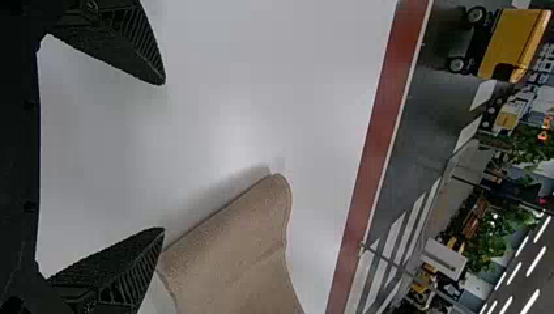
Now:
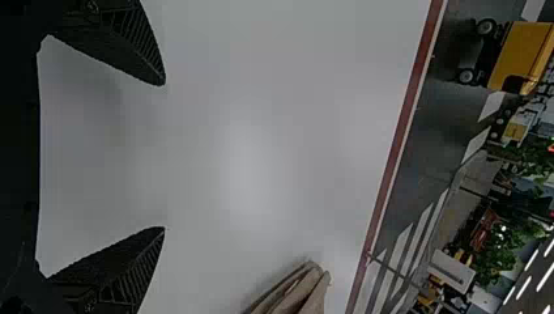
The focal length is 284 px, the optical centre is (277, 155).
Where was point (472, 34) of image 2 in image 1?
[462, 22]
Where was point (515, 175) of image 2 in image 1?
[506, 164]
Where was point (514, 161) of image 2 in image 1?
[505, 150]
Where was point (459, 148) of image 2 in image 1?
[450, 137]
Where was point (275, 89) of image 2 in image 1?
[225, 62]
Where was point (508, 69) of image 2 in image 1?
[498, 58]
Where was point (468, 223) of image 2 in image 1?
[460, 211]
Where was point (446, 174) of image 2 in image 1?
[438, 164]
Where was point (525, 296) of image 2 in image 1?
[516, 281]
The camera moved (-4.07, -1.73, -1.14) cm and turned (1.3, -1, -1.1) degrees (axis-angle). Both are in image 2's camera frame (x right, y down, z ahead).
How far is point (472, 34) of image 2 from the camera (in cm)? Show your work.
Match in image 1: (462, 22)
Lens distortion: small
With the camera's turn undone = (462, 22) rotated by (-1.3, 1, 1.1) degrees = (470, 32)
Shift in x = 470 − 472 = -2 px, too small to triangulate
Depth ≈ 335.4 cm
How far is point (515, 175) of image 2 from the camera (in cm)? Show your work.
Match in image 1: (506, 164)
Lens distortion: small
With the camera's turn undone = (506, 164) rotated by (-1.3, 1, 1.1) degrees = (514, 175)
Shift in x = 514 − 515 = -1 px, too small to triangulate
Depth ≈ 739.6 cm
